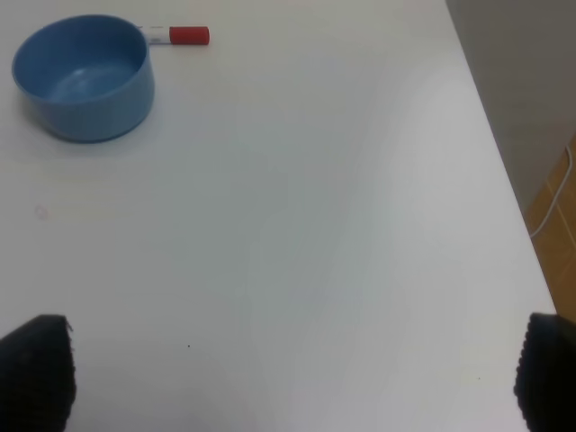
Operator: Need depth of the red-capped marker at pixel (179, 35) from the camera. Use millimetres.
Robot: Maybe 564 mm.
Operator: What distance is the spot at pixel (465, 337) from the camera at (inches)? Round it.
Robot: Maybe 15 in.
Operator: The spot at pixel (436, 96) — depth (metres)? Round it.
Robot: 0.54 m or so.
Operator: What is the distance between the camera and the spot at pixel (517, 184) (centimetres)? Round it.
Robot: Roughly 126 cm from the viewpoint.
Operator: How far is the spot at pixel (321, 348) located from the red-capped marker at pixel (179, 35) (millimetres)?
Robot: It's about 357 mm.
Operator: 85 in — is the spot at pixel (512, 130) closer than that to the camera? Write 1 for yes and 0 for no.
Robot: 1
